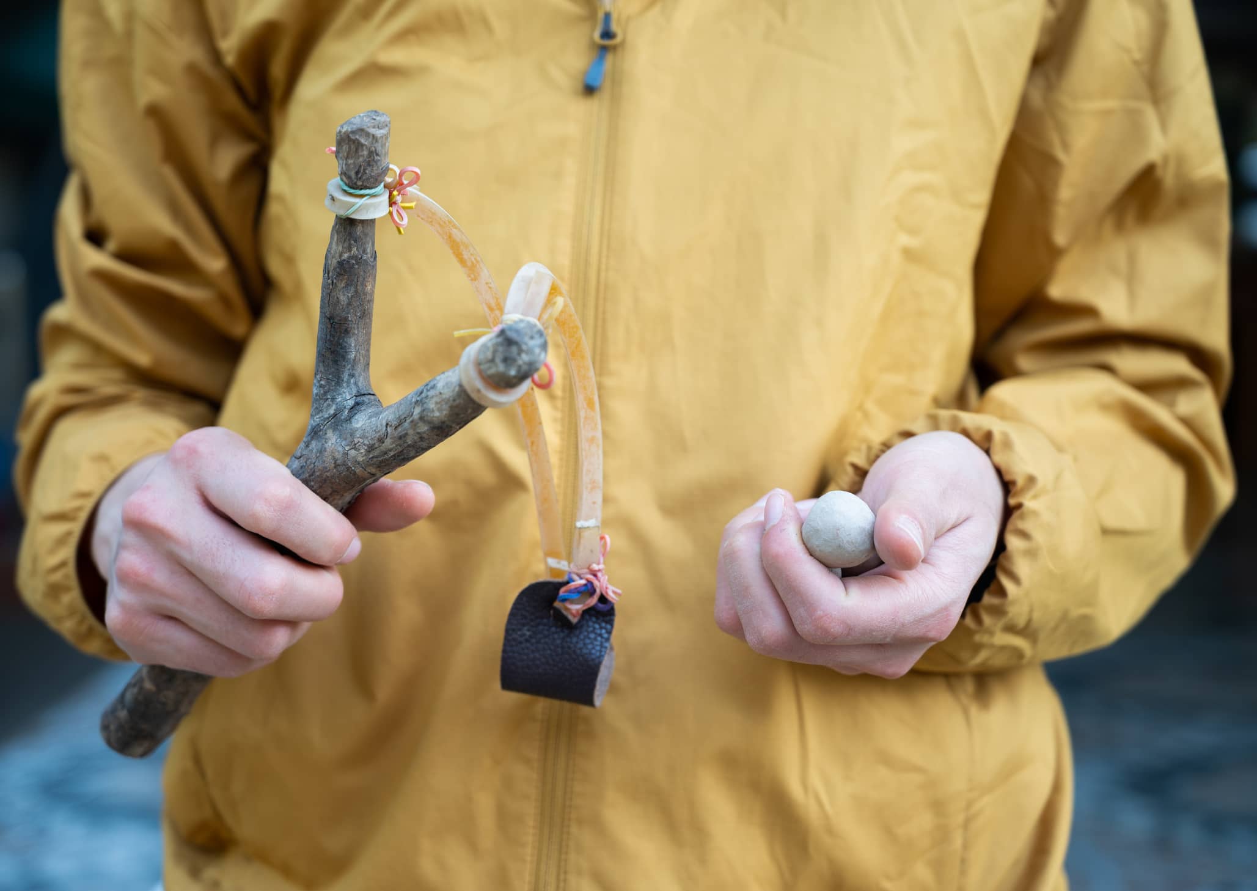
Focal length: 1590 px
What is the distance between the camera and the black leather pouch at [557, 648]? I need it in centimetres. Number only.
57.1
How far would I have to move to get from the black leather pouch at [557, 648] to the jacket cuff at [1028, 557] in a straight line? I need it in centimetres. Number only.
17.8
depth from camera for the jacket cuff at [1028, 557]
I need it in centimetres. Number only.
59.0
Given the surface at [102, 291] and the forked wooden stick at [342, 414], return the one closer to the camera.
forked wooden stick at [342, 414]
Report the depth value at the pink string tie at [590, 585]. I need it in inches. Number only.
22.5
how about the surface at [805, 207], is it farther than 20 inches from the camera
Yes
